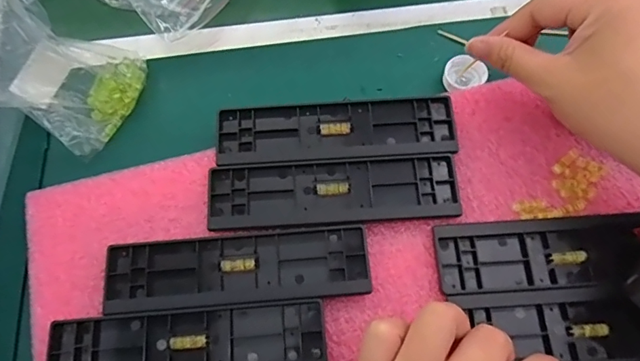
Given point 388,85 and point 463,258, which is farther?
point 388,85

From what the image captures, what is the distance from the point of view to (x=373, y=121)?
1.045 ft

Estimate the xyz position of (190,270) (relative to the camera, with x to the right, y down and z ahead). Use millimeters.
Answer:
(-79, 55, 285)

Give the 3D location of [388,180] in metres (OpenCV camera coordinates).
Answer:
(0.045, 0.000, 0.306)

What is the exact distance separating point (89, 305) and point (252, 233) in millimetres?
107

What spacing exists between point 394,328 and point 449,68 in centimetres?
21.0

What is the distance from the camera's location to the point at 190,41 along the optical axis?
37.2cm

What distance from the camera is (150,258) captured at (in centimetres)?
29.0

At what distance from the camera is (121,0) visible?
1.306 ft

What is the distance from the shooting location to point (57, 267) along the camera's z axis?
0.960ft

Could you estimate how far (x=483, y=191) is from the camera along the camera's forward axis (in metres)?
0.308

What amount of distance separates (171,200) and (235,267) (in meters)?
0.065

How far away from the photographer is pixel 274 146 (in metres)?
0.314

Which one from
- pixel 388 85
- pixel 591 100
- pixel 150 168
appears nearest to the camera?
pixel 591 100

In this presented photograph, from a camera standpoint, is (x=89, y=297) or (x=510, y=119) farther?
(x=510, y=119)

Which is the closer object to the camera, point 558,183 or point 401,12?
point 558,183

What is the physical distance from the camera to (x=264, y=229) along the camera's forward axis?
11.63 inches

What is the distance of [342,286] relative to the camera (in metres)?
0.282

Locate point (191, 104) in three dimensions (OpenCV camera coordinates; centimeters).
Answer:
(-9.7, -5.7, 35.5)

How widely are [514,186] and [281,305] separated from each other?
0.556 ft

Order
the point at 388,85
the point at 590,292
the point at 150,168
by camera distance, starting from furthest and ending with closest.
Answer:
the point at 388,85, the point at 150,168, the point at 590,292

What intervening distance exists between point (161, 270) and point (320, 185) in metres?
0.111

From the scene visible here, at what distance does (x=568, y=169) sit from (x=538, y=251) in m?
0.060
